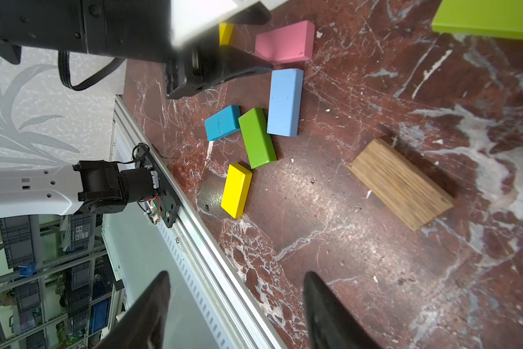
Q1. Which lies at the greater depth: the green block seen at (258, 143) or the pink block seen at (285, 45)?
A1. green block

Q2. What is the length of the pink block seen at (285, 45) at its widest or tallest, whichever is longer? Measure in mm.
A2. 61

Q3. Check the length of the yellow block seen at (239, 176). Measure in mm.
A3. 64

